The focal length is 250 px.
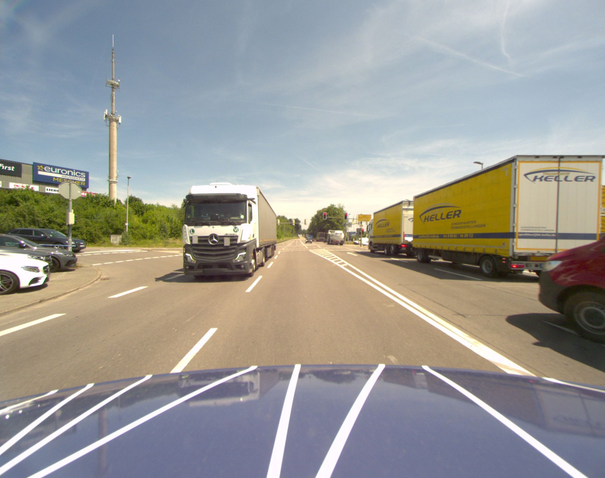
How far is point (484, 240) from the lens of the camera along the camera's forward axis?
918 centimetres

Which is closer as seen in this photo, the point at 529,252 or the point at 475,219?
the point at 529,252

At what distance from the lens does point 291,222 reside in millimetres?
58078

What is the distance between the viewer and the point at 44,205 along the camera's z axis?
26.3 m

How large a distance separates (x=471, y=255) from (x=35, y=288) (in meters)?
14.8

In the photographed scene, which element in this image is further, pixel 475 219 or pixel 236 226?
pixel 475 219

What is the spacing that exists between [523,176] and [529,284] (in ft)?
12.1

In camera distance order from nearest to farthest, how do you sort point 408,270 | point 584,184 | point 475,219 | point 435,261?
1. point 584,184
2. point 475,219
3. point 408,270
4. point 435,261

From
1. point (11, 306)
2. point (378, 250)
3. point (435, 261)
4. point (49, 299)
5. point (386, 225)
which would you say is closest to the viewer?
point (11, 306)

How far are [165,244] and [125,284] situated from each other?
2523 centimetres

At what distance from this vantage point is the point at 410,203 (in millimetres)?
16987

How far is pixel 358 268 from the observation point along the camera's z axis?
12.7 m

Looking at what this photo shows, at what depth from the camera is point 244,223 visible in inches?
357

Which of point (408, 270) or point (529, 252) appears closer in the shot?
point (529, 252)

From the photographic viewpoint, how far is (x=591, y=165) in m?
7.52

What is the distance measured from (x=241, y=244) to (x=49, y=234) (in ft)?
61.5

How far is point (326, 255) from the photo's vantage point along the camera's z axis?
21.8m

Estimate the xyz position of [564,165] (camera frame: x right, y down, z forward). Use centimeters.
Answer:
(772, -216, 751)

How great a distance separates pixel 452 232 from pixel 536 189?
3.88 metres

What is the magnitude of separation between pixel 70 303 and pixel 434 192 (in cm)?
1522

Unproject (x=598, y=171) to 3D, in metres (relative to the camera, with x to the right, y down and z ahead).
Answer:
(8.75, -2.00, 7.54)

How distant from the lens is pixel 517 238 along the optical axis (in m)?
7.78

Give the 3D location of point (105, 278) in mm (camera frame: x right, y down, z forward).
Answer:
(-8934, 1791, 11065)
